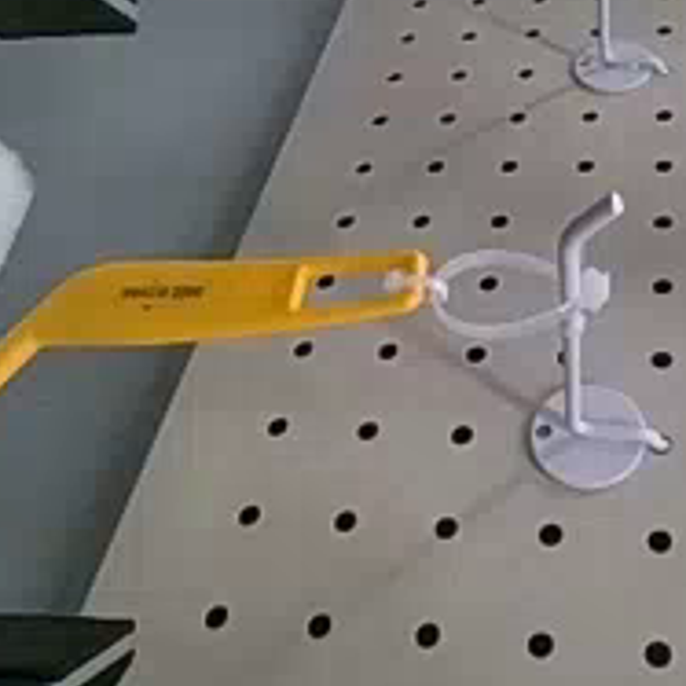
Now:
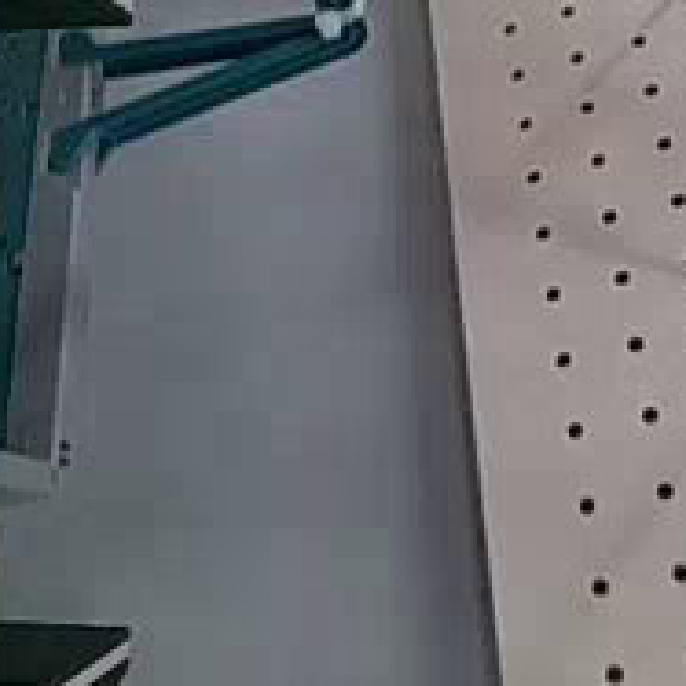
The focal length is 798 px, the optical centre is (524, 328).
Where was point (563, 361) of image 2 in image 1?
[276, 427]
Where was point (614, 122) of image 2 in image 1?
[457, 188]
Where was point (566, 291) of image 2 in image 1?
[319, 350]
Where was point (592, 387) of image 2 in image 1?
[295, 468]
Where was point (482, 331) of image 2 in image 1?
[205, 370]
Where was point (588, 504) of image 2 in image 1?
[220, 615]
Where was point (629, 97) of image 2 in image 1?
[484, 167]
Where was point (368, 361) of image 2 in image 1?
[93, 382]
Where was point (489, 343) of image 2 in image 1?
[206, 385]
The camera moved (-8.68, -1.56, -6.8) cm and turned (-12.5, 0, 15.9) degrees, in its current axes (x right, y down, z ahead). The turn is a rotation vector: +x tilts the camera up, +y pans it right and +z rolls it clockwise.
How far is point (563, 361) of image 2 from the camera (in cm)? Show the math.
Same point in image 1: (276, 427)
Lens distortion: small
Without the rotation = (276, 427) rotated by (12.5, 0, -15.9) degrees = (291, 318)
Disparity in x = 291 - 563 = -272 px
Pixels from centre = 291 - 524 = -233 px
Depth = (focal length * move right - pixels from centre * move ahead) / disparity = (798 * (-8.68) - (-233) * (-6.8)) / (-272) = (-6926.64 - 1584.4) / (-272) = -8511.04 / (-272) = 31.3 cm
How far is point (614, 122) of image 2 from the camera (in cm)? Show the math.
Same point in image 1: (457, 188)
Lens distortion: small
Without the rotation = (457, 188) rotated by (12.5, 0, -15.9) degrees = (390, 27)
Disparity in x = 390 - 614 = -224 px
Pixels from centre = 390 - 524 = -134 px
Depth = (focal length * move right - pixels from centre * move ahead) / disparity = (798 * (-8.68) - (-134) * (-6.8)) / (-224) = (-6926.64 - 911.2) / (-224) = -7837.84 / (-224) = 35.0 cm
